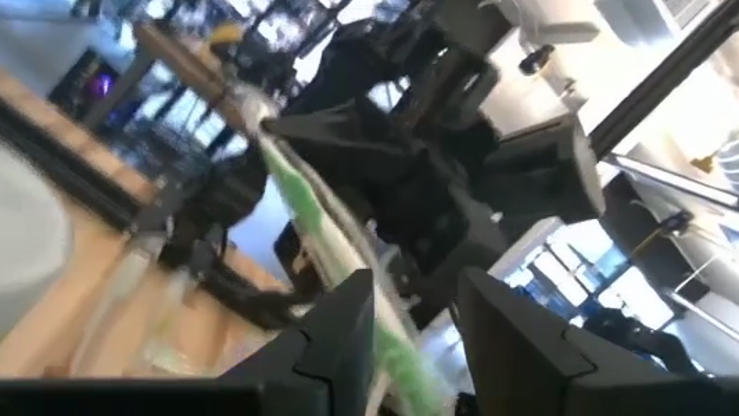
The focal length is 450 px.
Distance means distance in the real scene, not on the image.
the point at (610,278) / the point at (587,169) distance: 494 centimeters
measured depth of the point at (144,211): 64 centimeters
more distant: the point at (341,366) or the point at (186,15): the point at (186,15)
